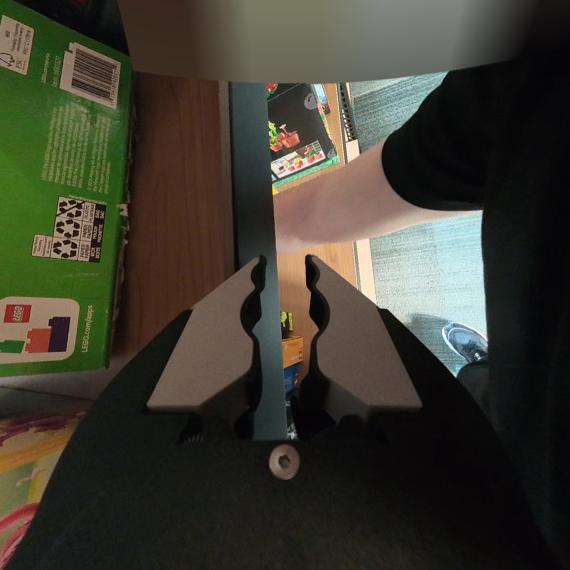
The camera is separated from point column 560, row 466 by 4.8 inches.
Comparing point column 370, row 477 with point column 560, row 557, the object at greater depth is point column 560, row 557.
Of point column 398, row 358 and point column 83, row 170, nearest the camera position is point column 398, row 358.
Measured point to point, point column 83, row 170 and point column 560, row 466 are 11.3 inches apart.
